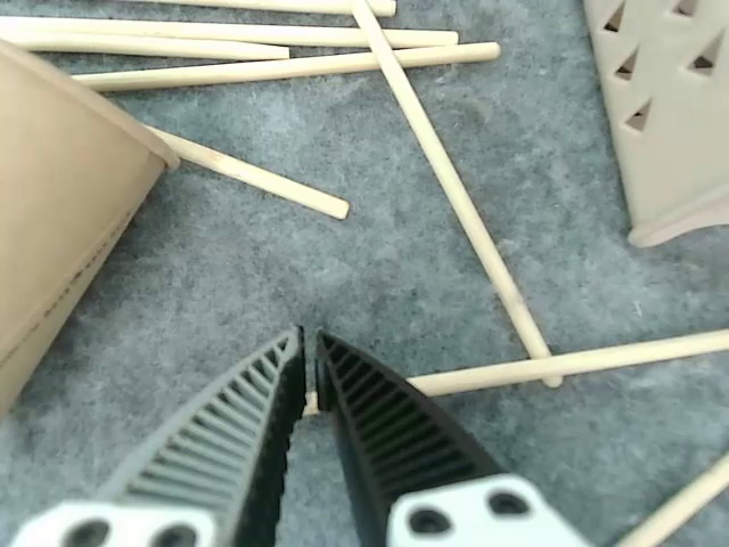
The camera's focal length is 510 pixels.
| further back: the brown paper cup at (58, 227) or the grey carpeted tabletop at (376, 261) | The grey carpeted tabletop |
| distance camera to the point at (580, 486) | 141mm |
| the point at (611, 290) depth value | 154mm |
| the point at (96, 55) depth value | 167mm |
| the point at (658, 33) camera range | 135mm |
